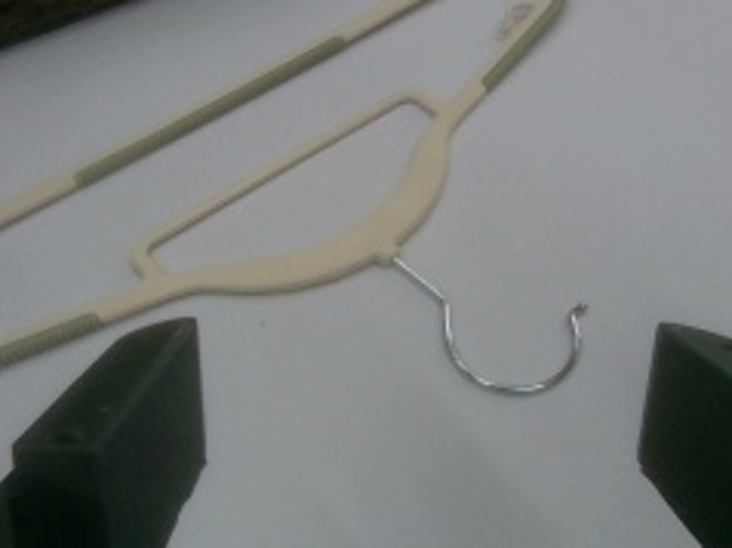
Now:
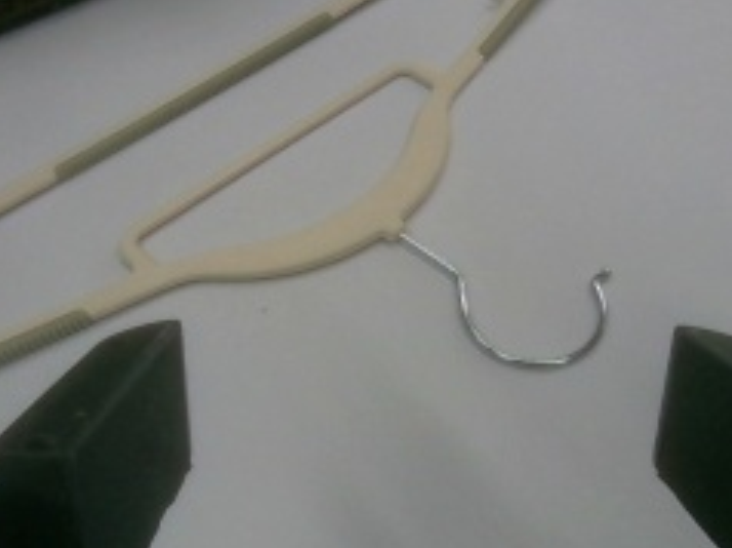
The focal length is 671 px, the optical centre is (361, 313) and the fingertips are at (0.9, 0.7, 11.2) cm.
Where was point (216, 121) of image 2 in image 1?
[229, 137]
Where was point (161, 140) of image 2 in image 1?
[176, 152]
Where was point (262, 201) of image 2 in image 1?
[267, 218]
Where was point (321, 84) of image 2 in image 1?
[330, 107]
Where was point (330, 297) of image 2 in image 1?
[325, 314]
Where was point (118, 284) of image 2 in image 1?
[128, 291]
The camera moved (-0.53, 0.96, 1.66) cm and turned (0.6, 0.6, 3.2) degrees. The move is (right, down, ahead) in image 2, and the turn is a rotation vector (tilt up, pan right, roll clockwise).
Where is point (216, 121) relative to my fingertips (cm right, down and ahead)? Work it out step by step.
Same point in image 1: (229, 137)
Lens distortion: small
Corrected for the turn = (229, 137) rotated by (-0.6, -0.6, -3.2) degrees = (213, 152)
Shift in y = 152 − 121 = 31 px
Pixels from centre = 152 − 313 = -161 px
Depth = (focal length × move down − pixels from centre × move ahead) ÷ shift = (671 × 0.96 − (-161) × 1.66) ÷ 31 = (644.16 − (-267.26)) ÷ 31 = 911.42 ÷ 31 = 29.4 cm
Right of the camera = (x − centre x) × depth ÷ focal length = (216 − 361) × 29.4 ÷ 671 = -6.4 cm
Down from the camera = (y − centre y) × depth ÷ focal length = (121 − 313) × 29.4 ÷ 671 = -8.4 cm
From the fingertips = (right, down, depth) − fingertips = (-6.4, -8.4, 29.4) − (0.9, 0.7, 11.2) = (-7.3, -9.1, 18.2) cm
If I closed now, would that point be between the fingertips? no
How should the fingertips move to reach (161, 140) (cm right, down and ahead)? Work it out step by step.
Same point in image 1: (176, 152)
Lens distortion: small
Corrected for the turn = (176, 152) rotated by (-0.6, -0.6, -3.2) degrees = (160, 170)
Shift in y = 170 − 140 = 30 px
Pixels from centre = 170 − 313 = -143 px
Depth = (focal length × move down − pixels from centre × move ahead) ÷ shift = (671 × 0.96 − (-143) × 1.66) ÷ 30 = (644.16 − (-237.38)) ÷ 30 = 881.54 ÷ 30 = 29.4 cm
Right of the camera = (x − centre x) × depth ÷ focal length = (161 − 361) × 29.4 ÷ 671 = -8.8 cm
Down from the camera = (y − centre y) × depth ÷ focal length = (140 − 313) × 29.4 ÷ 671 = -7.6 cm
From the fingertips = (right, down, depth) − fingertips = (-8.8, -7.6, 29.4) − (0.9, 0.7, 11.2) = (-9.7, -8.3, 18.2) cm
If I closed now, would that point be between the fingertips? no
